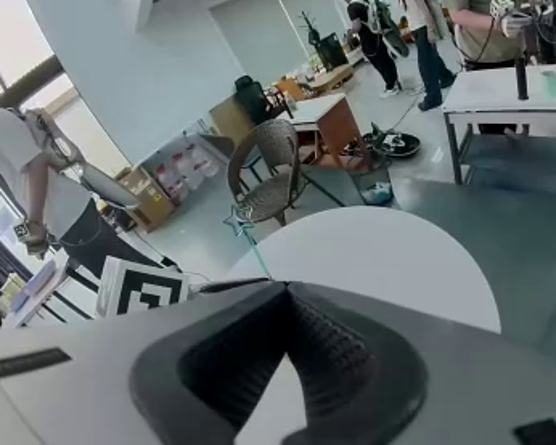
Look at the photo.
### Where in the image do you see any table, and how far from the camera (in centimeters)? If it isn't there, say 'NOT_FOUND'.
(386, 259), 41 centimetres

